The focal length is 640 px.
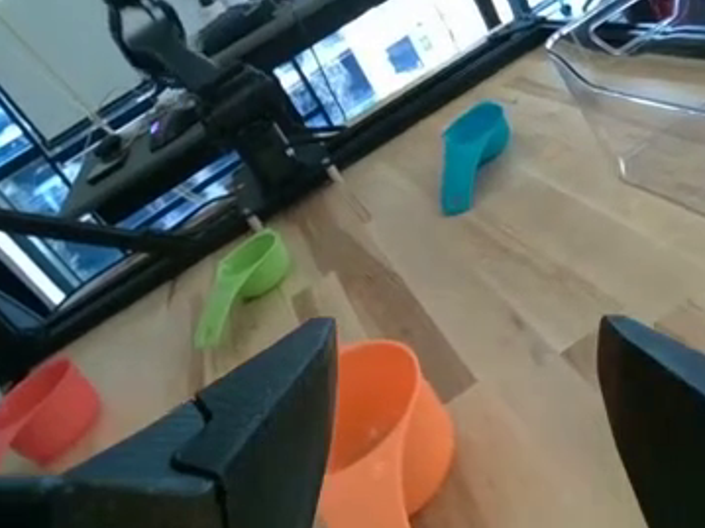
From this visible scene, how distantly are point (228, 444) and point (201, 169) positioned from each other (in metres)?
1.12

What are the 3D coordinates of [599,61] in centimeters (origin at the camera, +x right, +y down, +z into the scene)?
(25.6, -20.9, 62.5)

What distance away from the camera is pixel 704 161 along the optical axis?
40.1 cm

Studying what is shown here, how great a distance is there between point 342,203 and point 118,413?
0.29 metres

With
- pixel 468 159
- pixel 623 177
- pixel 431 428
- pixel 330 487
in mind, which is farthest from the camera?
pixel 468 159

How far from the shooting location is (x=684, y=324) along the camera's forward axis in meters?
0.31

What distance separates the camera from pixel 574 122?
1.793 feet

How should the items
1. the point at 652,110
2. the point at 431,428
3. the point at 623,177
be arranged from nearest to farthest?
the point at 431,428 < the point at 652,110 < the point at 623,177

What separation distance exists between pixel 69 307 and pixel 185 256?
173 millimetres

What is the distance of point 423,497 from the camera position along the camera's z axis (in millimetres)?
303

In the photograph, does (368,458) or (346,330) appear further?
(346,330)

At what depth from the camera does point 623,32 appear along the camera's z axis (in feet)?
1.96

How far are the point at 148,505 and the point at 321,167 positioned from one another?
70.7 centimetres

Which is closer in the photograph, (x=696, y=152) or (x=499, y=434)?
(x=499, y=434)

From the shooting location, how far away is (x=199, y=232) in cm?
77.9

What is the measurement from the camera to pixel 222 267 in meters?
0.62

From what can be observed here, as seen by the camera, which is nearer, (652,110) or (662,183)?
(652,110)

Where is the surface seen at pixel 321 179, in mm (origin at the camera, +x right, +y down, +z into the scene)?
(-35, -100, 756)

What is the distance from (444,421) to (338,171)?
0.49 meters

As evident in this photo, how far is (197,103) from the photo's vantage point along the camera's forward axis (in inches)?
28.04

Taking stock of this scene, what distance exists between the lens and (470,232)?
49.0cm

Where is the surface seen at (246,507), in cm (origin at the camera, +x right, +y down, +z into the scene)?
(-1.0, 2.4, 6.6)

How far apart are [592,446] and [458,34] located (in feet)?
10.08
